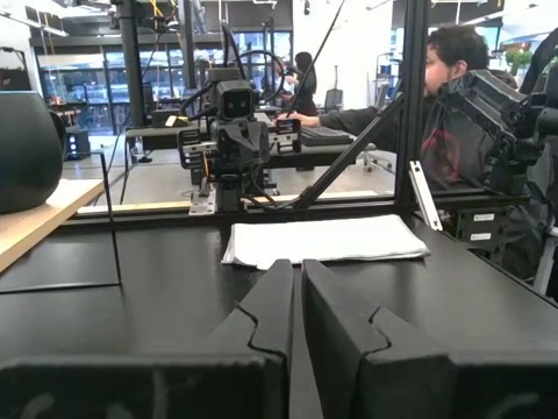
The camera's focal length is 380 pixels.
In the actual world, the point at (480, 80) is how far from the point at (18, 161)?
92.6 cm.

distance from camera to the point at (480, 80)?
88.1 cm.

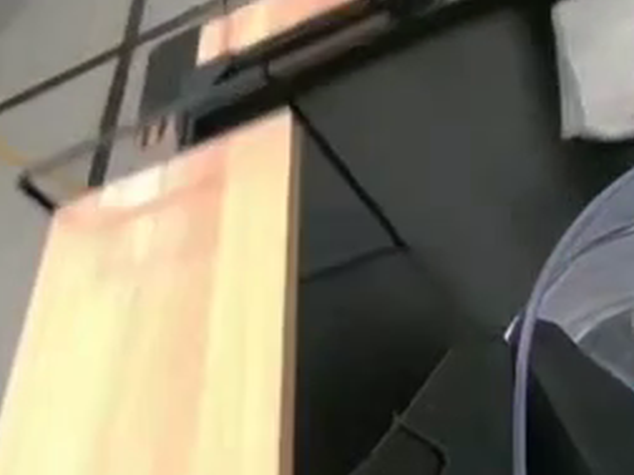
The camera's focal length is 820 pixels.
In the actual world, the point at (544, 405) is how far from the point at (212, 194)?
46.1 cm.

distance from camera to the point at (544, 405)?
8.1 cm.

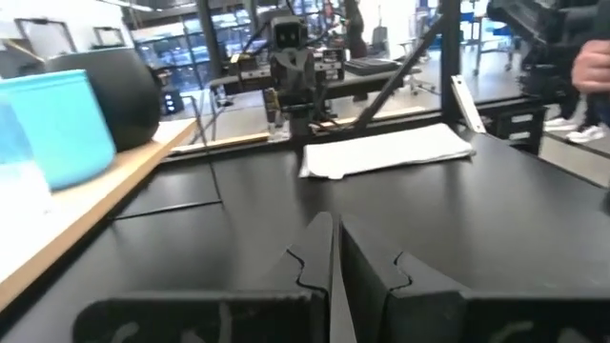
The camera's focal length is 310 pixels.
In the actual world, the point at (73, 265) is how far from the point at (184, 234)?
15.4 cm.

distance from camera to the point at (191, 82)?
495.1 cm.

